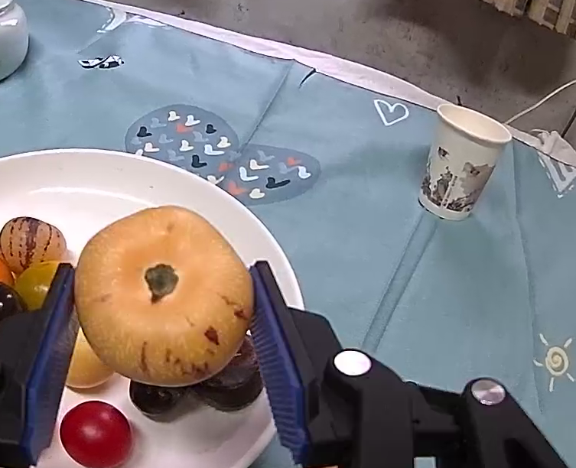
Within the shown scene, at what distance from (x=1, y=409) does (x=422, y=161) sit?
0.439m

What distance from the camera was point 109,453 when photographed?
7.01 inches

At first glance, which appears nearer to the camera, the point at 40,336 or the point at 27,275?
the point at 40,336

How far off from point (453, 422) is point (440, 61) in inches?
40.91

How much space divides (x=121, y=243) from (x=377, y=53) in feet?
3.316

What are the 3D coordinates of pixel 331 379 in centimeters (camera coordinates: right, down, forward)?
(0.9, 2.6, 8.3)

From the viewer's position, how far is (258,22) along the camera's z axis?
1.005 meters

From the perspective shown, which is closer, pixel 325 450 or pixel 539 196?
pixel 325 450

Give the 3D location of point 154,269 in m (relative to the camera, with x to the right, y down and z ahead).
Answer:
(-0.030, 0.009, 0.105)

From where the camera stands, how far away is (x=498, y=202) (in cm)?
43.7

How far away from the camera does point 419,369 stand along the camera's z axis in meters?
0.285

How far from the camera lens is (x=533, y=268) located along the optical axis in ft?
1.222

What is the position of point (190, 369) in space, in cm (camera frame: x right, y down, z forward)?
(-2.0, 3.0, 9.9)

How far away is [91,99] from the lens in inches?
15.70

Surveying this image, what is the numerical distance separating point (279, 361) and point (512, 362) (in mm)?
271

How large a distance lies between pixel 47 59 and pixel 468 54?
2.883 ft

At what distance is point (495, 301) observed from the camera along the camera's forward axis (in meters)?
0.338

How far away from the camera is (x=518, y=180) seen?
47.1cm

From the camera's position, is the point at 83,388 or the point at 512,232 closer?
the point at 83,388

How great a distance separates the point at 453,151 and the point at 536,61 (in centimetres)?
76.5

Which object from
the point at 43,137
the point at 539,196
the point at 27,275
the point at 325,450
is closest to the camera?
the point at 325,450

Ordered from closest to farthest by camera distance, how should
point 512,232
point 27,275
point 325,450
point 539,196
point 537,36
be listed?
point 325,450 < point 27,275 < point 512,232 < point 539,196 < point 537,36

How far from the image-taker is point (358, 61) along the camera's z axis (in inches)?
40.33
